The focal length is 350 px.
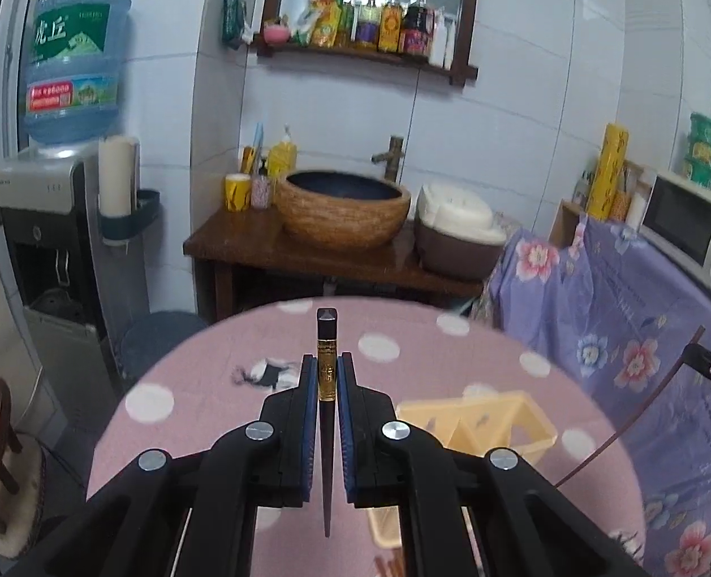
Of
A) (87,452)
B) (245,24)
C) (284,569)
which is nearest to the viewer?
(284,569)

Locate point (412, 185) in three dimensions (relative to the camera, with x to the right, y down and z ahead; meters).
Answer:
(0.208, -0.370, 1.208)

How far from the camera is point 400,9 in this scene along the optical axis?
824 mm

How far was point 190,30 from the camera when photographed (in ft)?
1.936

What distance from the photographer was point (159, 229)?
85.3 centimetres

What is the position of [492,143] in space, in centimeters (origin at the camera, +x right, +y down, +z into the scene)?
(51.1, -52.4, 112.5)

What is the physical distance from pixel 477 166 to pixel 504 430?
1.083 metres

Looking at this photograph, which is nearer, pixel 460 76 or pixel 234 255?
pixel 234 255

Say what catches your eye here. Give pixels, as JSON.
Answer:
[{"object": "dark chopstick", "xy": [327, 343]}]

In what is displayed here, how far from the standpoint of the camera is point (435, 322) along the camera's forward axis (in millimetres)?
682

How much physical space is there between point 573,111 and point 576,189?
32.2cm

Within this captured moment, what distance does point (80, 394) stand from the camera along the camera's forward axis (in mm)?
796

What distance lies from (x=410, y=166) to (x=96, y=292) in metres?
1.063

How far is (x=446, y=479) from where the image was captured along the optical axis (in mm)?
65

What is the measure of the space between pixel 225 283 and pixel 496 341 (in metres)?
0.685

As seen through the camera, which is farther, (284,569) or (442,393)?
(442,393)

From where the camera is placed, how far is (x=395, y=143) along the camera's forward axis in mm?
1052

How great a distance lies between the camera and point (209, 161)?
2.909 feet
